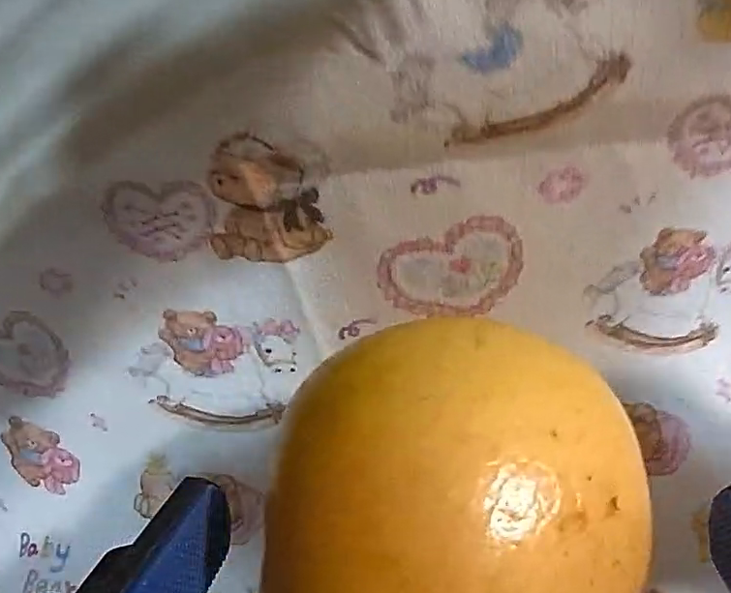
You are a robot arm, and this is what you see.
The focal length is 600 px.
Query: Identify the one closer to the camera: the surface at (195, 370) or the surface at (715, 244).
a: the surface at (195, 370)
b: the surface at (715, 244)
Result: b: the surface at (715, 244)
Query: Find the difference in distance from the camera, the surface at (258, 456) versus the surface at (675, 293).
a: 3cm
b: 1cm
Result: a: 3cm
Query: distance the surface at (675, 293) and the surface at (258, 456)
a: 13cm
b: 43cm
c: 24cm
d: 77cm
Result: a: 13cm
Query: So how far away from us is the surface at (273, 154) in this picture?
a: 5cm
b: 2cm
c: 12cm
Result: c: 12cm
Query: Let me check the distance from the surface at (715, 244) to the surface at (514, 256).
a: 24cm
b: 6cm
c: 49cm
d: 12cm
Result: b: 6cm
